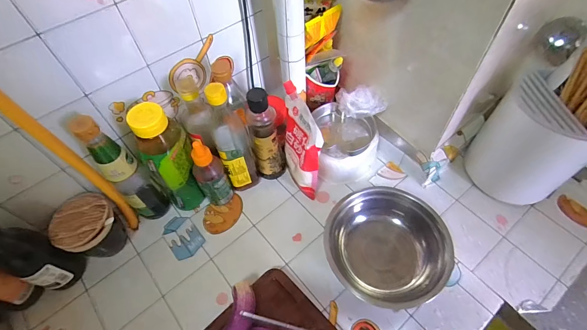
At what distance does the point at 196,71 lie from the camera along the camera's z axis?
56.9 centimetres

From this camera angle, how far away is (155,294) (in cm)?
54.8

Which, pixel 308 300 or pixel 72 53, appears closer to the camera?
pixel 72 53

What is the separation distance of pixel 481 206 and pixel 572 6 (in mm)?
365

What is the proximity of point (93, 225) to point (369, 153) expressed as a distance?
0.522 metres

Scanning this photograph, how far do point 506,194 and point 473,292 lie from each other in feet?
0.748

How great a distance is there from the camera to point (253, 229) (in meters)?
0.616

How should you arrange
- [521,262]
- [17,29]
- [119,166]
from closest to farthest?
1. [17,29]
2. [119,166]
3. [521,262]

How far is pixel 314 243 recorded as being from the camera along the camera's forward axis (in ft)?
1.940

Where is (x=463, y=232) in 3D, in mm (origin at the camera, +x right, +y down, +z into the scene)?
(316, 125, 585)

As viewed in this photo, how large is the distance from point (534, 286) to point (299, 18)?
0.597m

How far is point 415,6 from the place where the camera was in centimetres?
47.3

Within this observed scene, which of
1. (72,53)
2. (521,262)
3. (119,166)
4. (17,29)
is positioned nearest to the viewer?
(17,29)

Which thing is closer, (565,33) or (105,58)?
(105,58)

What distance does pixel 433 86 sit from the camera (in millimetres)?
518

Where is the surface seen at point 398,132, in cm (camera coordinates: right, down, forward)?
(21.8, -6.6, 65.2)

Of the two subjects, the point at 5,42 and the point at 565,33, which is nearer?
the point at 5,42

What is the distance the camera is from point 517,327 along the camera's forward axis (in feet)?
1.716

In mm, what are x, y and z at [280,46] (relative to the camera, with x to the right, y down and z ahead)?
(-23, -211, 563)

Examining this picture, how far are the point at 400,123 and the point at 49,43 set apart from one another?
1.906 feet

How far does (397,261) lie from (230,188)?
0.341m

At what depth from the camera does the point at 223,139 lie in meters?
0.613

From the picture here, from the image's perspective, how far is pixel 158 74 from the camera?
0.527 m
